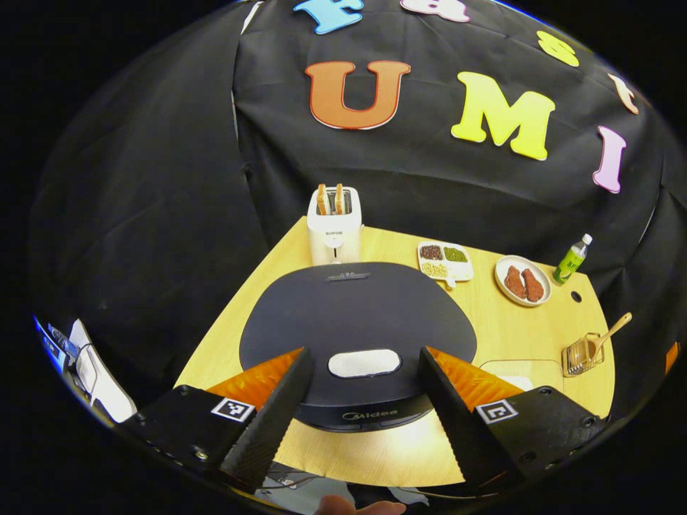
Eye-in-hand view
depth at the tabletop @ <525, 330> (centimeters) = 36.2
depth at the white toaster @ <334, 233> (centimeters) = 44.9
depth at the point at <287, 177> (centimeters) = 75.8
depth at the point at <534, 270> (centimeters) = 48.3
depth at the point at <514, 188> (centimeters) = 54.3
